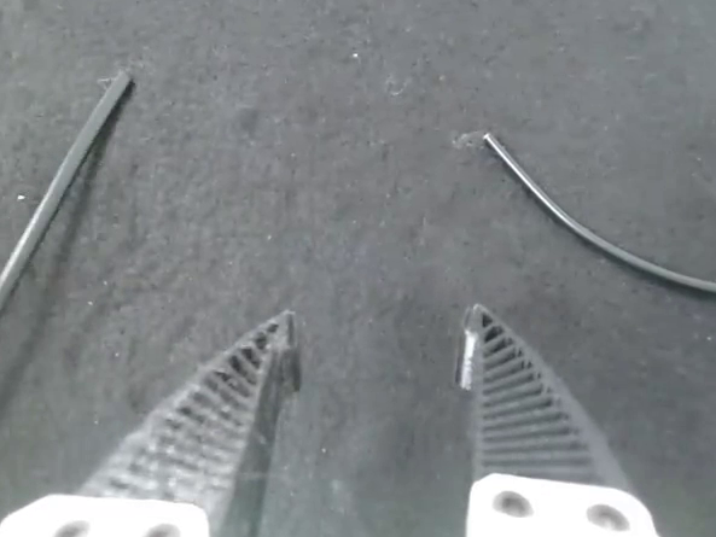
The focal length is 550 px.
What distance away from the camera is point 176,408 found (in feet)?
0.31

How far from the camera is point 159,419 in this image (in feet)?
0.30

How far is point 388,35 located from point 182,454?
156 millimetres

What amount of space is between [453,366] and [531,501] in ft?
0.27

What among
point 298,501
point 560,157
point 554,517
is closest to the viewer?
point 554,517

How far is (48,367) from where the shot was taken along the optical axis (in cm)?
16.7

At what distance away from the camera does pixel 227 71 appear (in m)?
0.19

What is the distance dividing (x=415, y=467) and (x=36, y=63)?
0.624 feet

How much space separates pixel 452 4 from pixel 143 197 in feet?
0.41

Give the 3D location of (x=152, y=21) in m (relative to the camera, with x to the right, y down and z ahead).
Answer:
(-0.075, -0.090, 0.198)

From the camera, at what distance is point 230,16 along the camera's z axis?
7.76 inches

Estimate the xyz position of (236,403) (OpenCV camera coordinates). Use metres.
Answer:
(-0.022, 0.024, 0.098)

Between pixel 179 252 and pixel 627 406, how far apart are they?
140mm

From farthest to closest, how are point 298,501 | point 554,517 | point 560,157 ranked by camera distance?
point 560,157 → point 298,501 → point 554,517

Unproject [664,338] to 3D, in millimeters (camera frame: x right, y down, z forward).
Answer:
(87, 20, 158)

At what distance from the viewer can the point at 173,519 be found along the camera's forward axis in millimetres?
74

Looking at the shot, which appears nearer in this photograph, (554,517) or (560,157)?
(554,517)

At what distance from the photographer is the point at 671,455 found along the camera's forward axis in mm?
150

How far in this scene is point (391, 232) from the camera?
172mm

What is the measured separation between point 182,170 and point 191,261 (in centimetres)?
3.2

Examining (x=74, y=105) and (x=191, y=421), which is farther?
(x=74, y=105)

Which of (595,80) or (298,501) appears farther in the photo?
(595,80)

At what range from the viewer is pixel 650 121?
17.5cm
